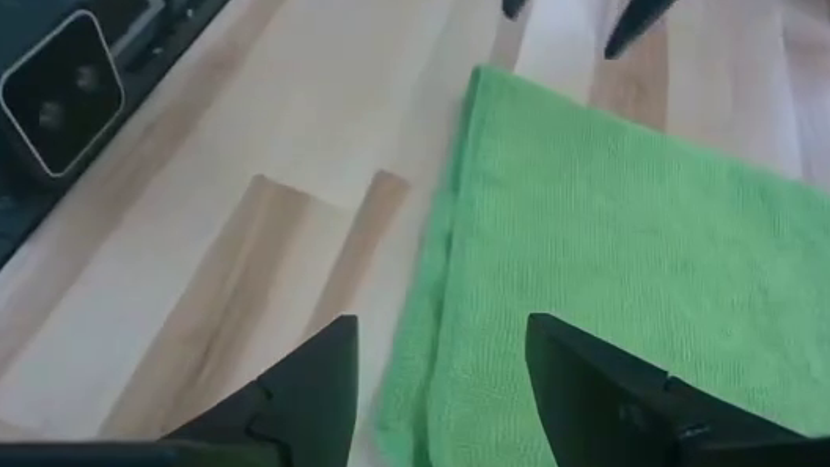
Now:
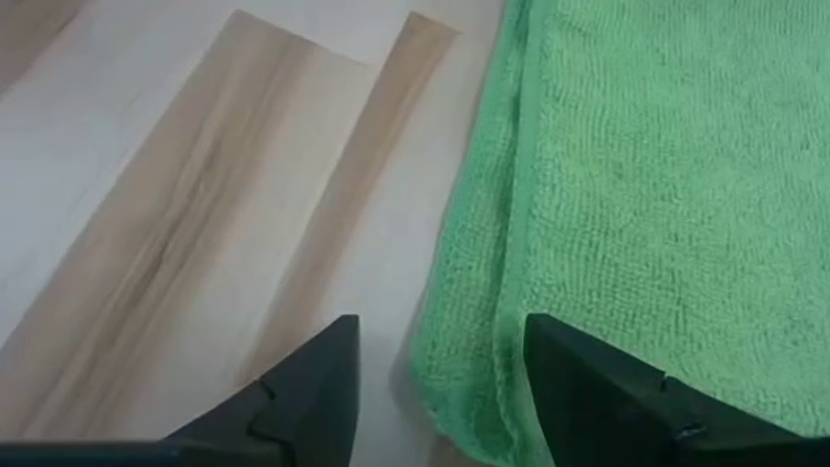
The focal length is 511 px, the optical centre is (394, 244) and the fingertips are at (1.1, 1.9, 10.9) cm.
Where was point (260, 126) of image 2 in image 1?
[272, 259]
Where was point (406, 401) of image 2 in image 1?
[369, 451]
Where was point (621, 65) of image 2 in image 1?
[526, 206]
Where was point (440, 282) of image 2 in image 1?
[394, 368]
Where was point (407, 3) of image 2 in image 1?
[376, 162]
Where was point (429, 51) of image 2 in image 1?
[391, 198]
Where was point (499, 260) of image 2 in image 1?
[433, 352]
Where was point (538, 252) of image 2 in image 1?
[460, 346]
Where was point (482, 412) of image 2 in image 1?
[420, 457]
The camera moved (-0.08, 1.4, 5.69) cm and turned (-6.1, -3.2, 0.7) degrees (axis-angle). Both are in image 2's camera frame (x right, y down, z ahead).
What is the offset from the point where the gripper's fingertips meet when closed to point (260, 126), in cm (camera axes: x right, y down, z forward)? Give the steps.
In image 1: (272, 259)
Lens distortion: small
Corrected for the turn = (272, 259) rotated by (6.1, 3.2, -0.7) degrees = (301, 206)
Parallax in y = 206 − 126 = 80 px
Pixels from centre = 206 − 244 = -38 px
Depth = (focal length × move down − pixels from centre × move ahead) ÷ parallax = (511 × 1.4 − (-38) × 5.69) ÷ 80 = (715.4 − (-216.22)) ÷ 80 = 931.62 ÷ 80 = 11.6 cm
Right of the camera = (x − centre x) × depth ÷ focal length = (260 − 394) × 11.6 ÷ 511 = -3.0 cm
Down from the camera = (y − centre y) × depth ÷ focal length = (126 − 244) × 11.6 ÷ 511 = -2.7 cm
Offset = (right, down, depth) − fingertips = (-3.0, -2.7, 11.6) − (1.1, 1.9, 10.9) = (-4.1, -4.6, 0.7) cm
Is that point where the fingertips would close? no
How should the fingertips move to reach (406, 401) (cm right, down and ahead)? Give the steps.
In image 1: (369, 451)
Lens distortion: small, but the shift is too small to rely on once the turn is undone
Estimated depth ≈ 10.2 cm
Right of the camera = (x − centre x) × depth ÷ focal length = (406 − 394) × 10.2 ÷ 511 = 0.2 cm
Down from the camera = (y − centre y) × depth ÷ focal length = (401 − 244) × 10.2 ÷ 511 = 3.1 cm
Offset = (right, down, depth) − fingertips = (0.2, 3.1, 10.2) − (1.1, 1.9, 10.9) = (-0.9, 1.2, -0.7) cm
Is that point where the fingertips would close? yes
